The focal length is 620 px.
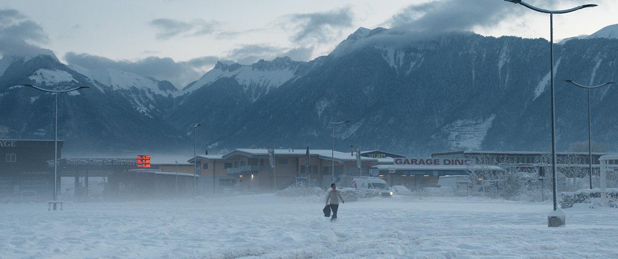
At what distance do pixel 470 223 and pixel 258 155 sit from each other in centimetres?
5620

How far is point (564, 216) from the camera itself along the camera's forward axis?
22.0 metres

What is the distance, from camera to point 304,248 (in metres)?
15.6

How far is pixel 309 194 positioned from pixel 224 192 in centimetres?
2014

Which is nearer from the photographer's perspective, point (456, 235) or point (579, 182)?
point (456, 235)

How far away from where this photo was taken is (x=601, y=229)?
20.7 metres

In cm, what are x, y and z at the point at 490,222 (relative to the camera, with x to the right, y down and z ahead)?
(705, 361, 2449)

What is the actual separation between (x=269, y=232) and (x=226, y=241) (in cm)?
280

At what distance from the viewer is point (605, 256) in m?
13.8

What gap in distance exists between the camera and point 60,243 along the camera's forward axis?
15.6 m

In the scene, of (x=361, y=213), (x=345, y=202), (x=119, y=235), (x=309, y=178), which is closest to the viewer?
(x=119, y=235)

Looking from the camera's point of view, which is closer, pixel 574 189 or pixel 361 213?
pixel 361 213

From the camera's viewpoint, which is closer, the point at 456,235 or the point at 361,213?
the point at 456,235

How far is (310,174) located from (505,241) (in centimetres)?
6230

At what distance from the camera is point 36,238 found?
1662 cm

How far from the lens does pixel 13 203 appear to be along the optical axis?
173 feet

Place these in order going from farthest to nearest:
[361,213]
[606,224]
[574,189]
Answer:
[574,189] > [361,213] > [606,224]

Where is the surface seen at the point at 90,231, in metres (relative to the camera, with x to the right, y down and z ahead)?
(-6.80, 3.18, 19.08)

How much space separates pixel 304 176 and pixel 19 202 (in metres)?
34.5

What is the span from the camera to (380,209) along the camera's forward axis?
3441 cm

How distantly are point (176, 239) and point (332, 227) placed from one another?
6.05 meters

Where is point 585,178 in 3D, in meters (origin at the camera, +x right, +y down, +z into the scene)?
(32.33, 5.72, 74.40)

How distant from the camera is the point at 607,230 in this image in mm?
20413
